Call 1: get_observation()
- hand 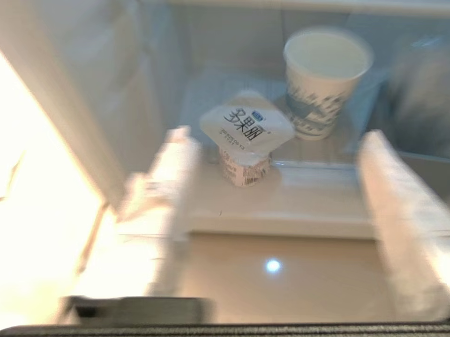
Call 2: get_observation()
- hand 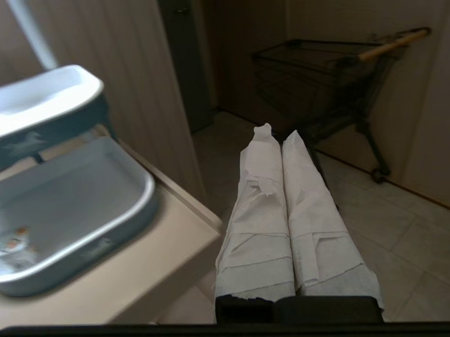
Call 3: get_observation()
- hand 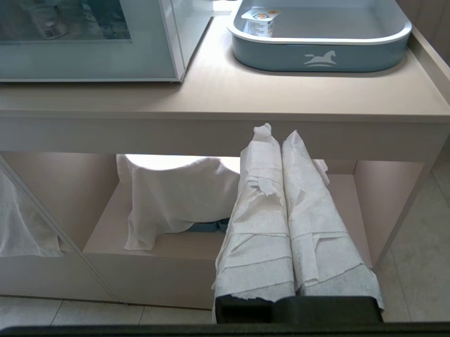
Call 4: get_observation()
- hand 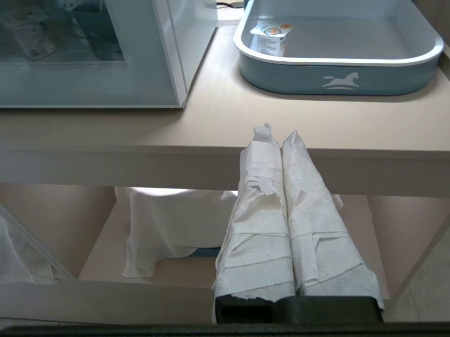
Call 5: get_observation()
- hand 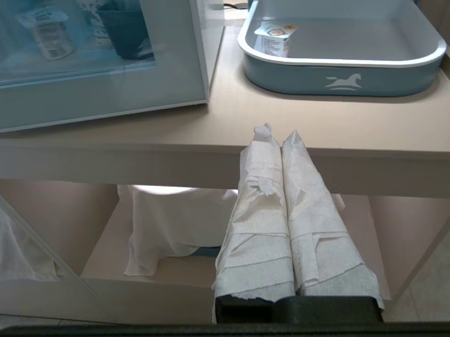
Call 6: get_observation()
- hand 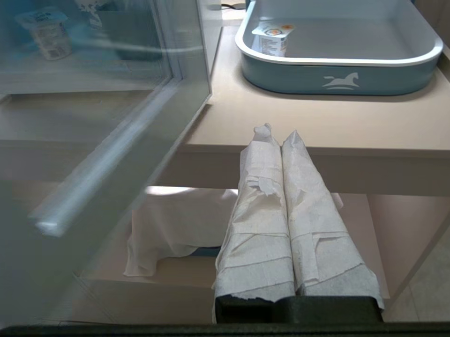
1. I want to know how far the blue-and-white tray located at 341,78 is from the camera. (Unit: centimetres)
45.3
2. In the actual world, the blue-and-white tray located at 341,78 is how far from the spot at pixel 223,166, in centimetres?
22.6
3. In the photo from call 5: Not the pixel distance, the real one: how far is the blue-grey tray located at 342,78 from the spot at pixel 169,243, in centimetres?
57.3
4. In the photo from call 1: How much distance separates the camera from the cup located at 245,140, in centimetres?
24.3
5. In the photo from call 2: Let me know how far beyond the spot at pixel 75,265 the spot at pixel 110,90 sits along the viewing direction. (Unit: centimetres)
46.7
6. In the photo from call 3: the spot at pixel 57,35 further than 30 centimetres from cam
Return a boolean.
true
